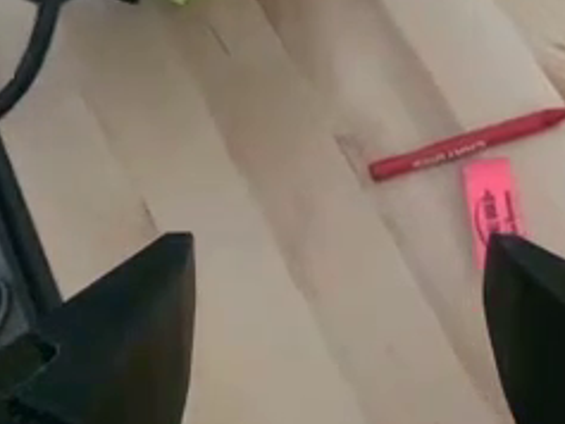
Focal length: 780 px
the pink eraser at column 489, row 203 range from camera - 32 cm
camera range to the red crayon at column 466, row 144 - 33 cm
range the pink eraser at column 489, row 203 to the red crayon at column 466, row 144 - 3 cm
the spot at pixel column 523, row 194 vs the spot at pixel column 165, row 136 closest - the spot at pixel column 523, row 194
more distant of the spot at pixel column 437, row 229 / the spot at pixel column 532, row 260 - the spot at pixel column 437, row 229
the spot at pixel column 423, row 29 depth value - 35 cm
